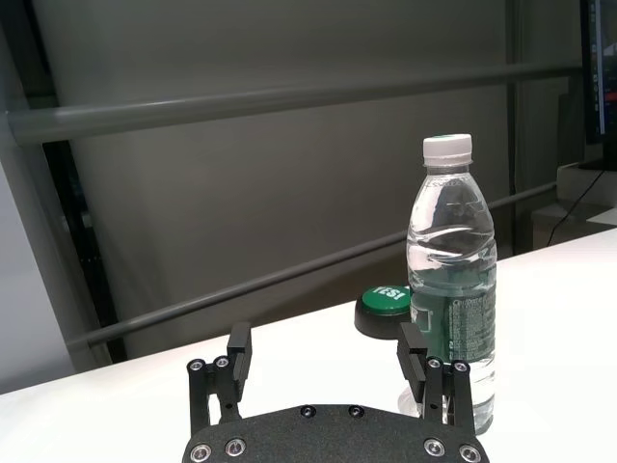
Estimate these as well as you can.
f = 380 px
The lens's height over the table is 0.249 meters.
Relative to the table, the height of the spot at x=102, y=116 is 0.306 meters.
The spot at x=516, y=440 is 0.000 meters above the table.
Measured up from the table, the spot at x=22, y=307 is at 0.091 meters.
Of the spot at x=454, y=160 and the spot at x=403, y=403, the spot at x=403, y=403 is lower.
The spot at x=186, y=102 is 0.313 meters above the table.
